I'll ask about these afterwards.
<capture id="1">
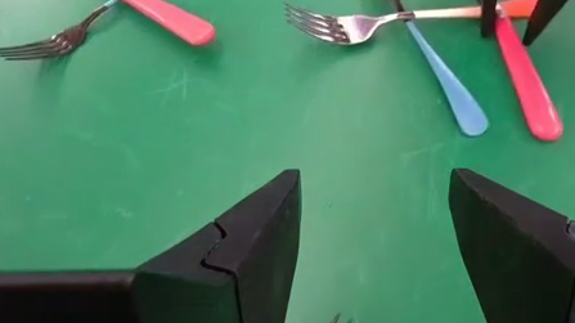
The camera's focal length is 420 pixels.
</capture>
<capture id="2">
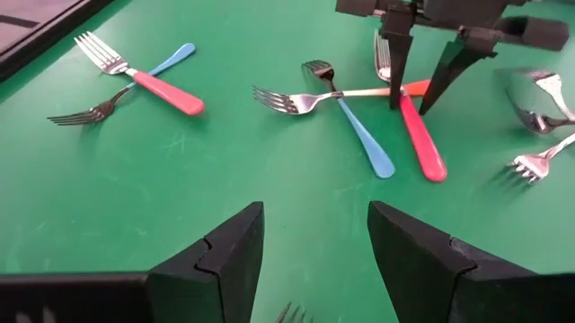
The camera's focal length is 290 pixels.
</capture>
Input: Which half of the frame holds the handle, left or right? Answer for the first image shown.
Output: Right.
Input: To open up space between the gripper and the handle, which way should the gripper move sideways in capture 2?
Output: Left.
